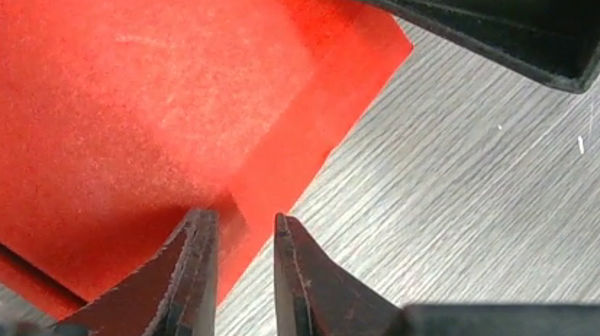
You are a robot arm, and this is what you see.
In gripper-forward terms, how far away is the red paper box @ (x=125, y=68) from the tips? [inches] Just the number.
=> 1.0
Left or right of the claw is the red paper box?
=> left
